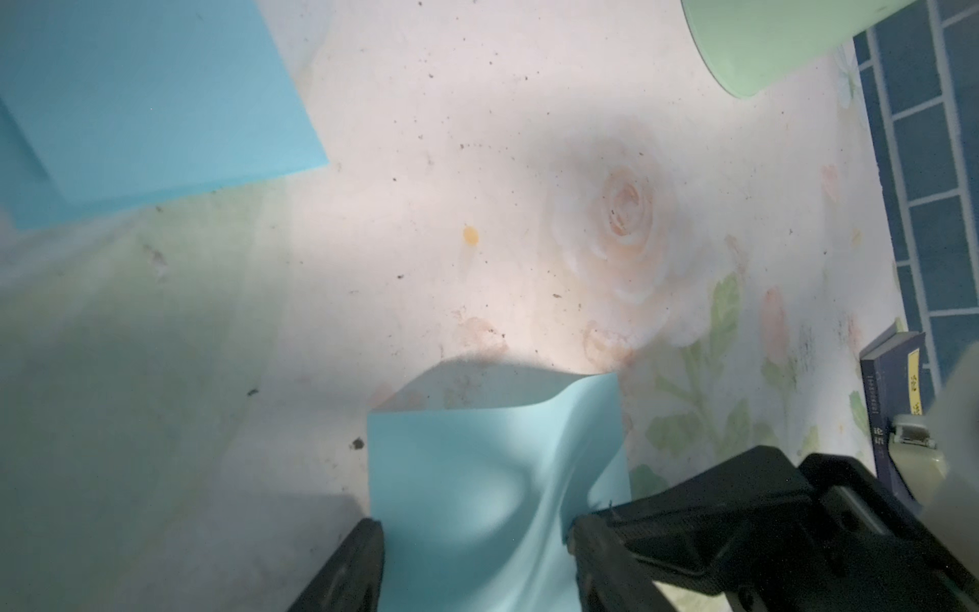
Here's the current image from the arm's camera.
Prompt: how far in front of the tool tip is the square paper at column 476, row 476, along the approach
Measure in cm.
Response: 1.6 cm

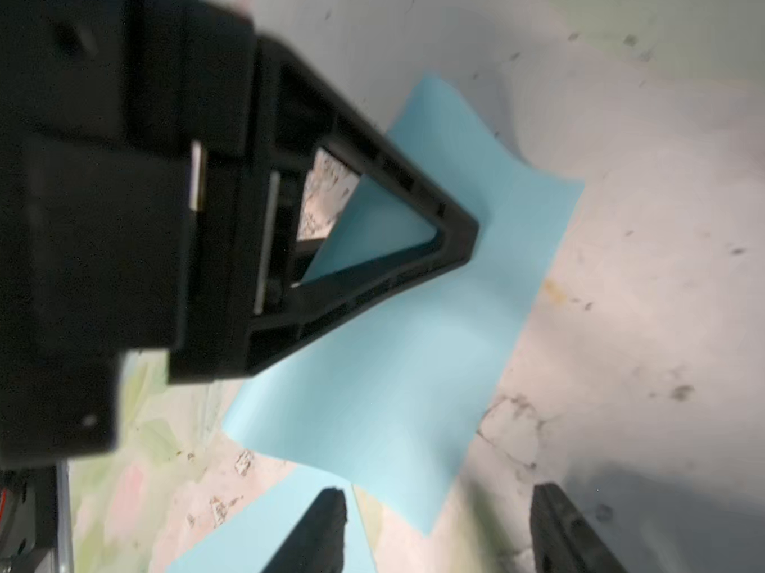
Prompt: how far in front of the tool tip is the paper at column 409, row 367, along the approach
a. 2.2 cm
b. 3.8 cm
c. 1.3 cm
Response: b

